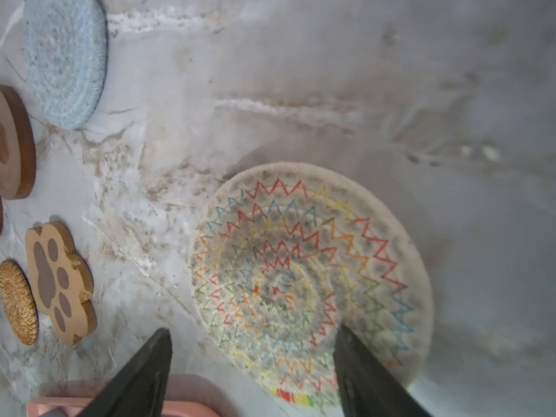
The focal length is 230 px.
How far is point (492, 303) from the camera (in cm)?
7.5
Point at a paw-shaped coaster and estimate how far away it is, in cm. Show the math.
Location: (62, 283)
Edge pixels: (43, 224), (79, 340)
Size in the image = √((79 − 43)² + (340 − 224)²) = 121 px
Real size ≈ 10.8 cm
Distance = focal length × real size / size in the image = 230 × 10.8 / 121 = 20.5 cm
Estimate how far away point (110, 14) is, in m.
0.144
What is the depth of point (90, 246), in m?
0.195
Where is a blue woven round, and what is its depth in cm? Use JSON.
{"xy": [64, 28], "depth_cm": 15.9}
